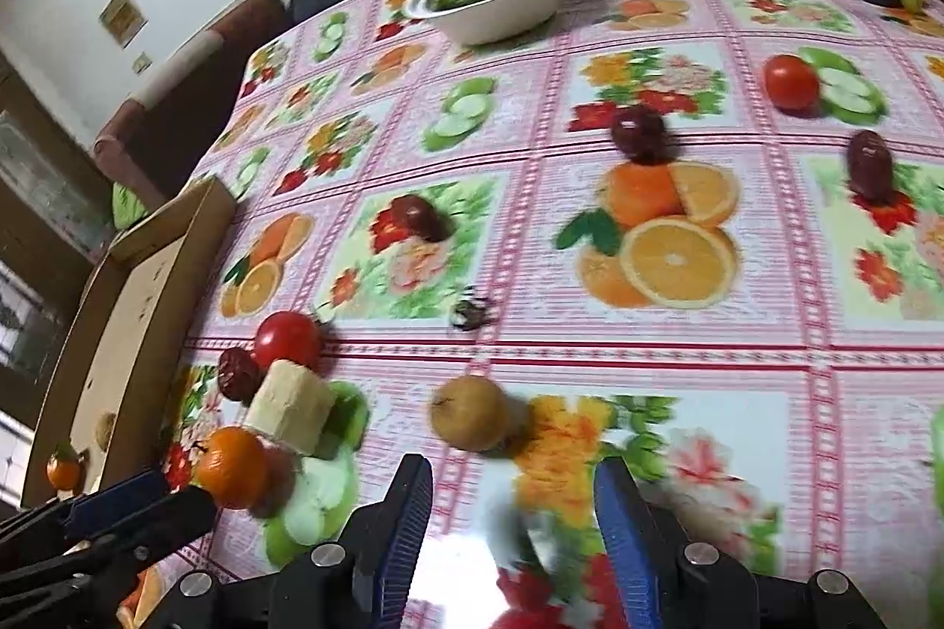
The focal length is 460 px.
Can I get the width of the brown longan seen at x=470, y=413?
My estimate is 2.6 cm.
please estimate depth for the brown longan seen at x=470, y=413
It's about 14.0 cm away.
